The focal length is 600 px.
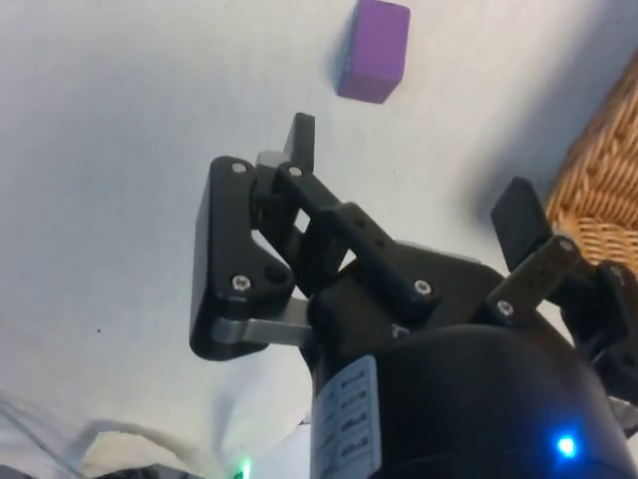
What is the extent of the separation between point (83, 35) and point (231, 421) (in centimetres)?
36.0

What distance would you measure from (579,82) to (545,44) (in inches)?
1.35

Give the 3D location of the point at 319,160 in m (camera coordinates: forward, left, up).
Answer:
(0.401, 0.001, 0.060)

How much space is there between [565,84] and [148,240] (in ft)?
0.98

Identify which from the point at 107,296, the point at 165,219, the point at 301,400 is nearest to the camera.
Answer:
the point at 165,219

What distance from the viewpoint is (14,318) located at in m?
0.49

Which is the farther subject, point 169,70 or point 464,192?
point 464,192

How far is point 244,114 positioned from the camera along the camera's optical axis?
38.1 centimetres

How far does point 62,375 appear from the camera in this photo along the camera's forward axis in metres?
0.54

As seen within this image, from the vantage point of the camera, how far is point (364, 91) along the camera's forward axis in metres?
0.36

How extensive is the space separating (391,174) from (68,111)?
0.21 metres

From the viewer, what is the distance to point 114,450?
58.4cm

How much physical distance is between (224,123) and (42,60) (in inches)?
4.36

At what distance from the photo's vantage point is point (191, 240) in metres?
0.44

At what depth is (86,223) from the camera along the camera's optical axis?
434 mm

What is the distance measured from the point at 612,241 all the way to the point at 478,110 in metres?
0.13

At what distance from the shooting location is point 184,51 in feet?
1.17

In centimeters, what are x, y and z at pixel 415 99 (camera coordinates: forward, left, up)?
(37.4, -5.8, 9.3)

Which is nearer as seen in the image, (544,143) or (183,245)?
(544,143)

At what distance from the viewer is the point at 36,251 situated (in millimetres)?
450

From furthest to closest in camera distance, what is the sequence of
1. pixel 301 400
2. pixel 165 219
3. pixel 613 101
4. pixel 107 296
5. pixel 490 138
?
pixel 301 400 > pixel 107 296 > pixel 165 219 > pixel 490 138 > pixel 613 101

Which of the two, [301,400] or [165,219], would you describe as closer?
[165,219]

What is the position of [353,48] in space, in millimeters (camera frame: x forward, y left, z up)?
(334, -18, 111)
